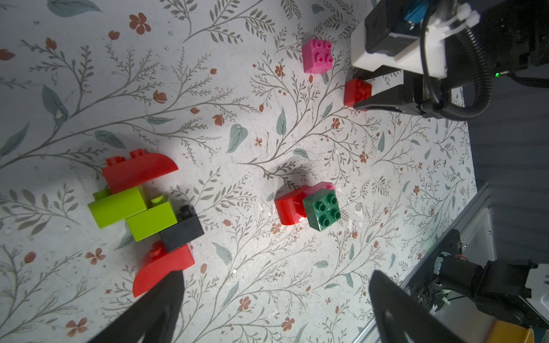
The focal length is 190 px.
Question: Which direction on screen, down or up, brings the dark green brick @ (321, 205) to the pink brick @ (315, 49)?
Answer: up

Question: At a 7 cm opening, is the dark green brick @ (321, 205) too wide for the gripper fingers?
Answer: no

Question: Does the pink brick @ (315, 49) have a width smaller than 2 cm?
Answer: no

